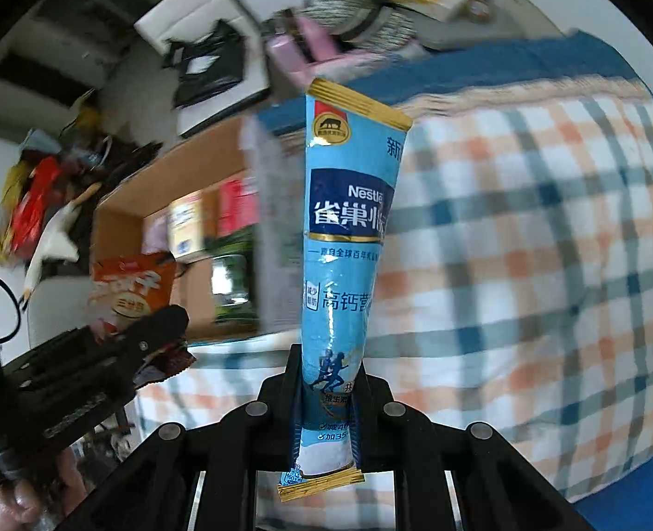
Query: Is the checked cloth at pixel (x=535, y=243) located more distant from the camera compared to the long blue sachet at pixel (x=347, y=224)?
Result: yep
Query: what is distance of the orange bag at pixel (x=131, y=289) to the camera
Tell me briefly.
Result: Somewhere near 147 mm.
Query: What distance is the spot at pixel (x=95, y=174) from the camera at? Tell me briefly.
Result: The camera is 1455 mm from the spot at pixel (x=95, y=174).
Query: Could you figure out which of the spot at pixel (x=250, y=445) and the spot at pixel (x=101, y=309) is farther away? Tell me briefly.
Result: The spot at pixel (x=101, y=309) is the more distant one.
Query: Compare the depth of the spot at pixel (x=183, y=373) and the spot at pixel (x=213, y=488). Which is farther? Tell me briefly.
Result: I'd go with the spot at pixel (x=183, y=373).
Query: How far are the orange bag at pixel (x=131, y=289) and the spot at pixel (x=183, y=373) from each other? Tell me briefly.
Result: Around 301 mm, point to point.
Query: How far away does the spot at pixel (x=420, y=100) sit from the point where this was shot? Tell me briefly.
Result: I'd say 330 mm.
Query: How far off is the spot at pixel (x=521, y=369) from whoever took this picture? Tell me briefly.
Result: I'd estimate 251 mm.
